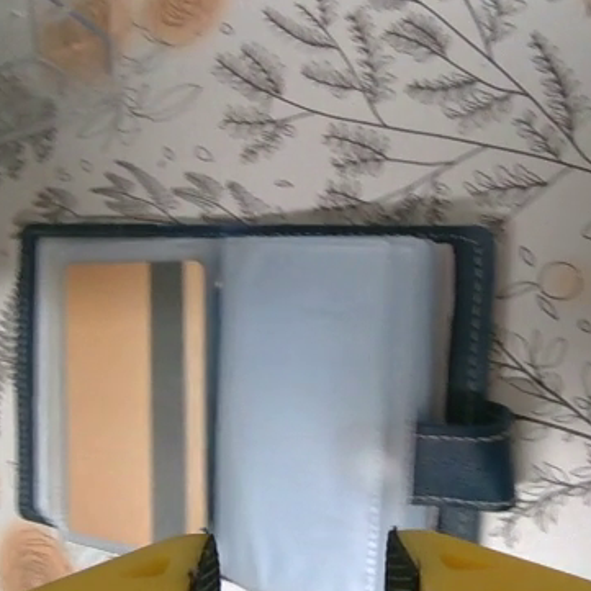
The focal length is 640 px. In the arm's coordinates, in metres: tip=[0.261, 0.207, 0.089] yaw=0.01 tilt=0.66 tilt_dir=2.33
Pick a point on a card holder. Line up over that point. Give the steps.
Card holder: at (333, 433)
Where the gripper would land: (425, 475)
Error right in the image ≈ -0.025 m
Error up in the image ≈ 0.008 m
Image right, in the arm's axes = (cos(yaw), sin(yaw)) = (cos(0.01), sin(0.01)) = (1.000, 0.010)
Image up, in the arm's axes = (-sin(yaw), cos(yaw)) = (-0.010, 1.000)
Move = error right * image right + error up * image up = -0.025 * (1.000, 0.010) + 0.008 * (-0.010, 1.000) = (-0.025, 0.008) m
Target = tip + move = (0.261, 0.207) + (-0.025, 0.008) = (0.236, 0.215) m
Length of the move = sqrt((-0.025)^2 + 0.008^2) = 0.026 m
Lined up before moving (within 0.02 m)? 0.026 >= 0.02, so no
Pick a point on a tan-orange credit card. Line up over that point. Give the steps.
Tan-orange credit card: at (136, 316)
Where the gripper would land: (425, 475)
Error right in the image ≈ -0.087 m
Error up in the image ≈ 0.039 m
Image right, in the arm's axes = (cos(yaw), sin(yaw)) = (cos(0.01), sin(0.01)) = (1.000, 0.010)
Image up, in the arm's axes = (-sin(yaw), cos(yaw)) = (-0.010, 1.000)
Move = error right * image right + error up * image up = -0.087 * (1.000, 0.010) + 0.039 * (-0.010, 1.000) = (-0.087, 0.038) m
Target = tip + move = (0.261, 0.207) + (-0.087, 0.038) = (0.174, 0.245) m
Length of the move = sqrt((-0.087)^2 + 0.038^2) = 0.095 m
Lined up before moving (within 0.02 m)? 0.095 >= 0.02, so no
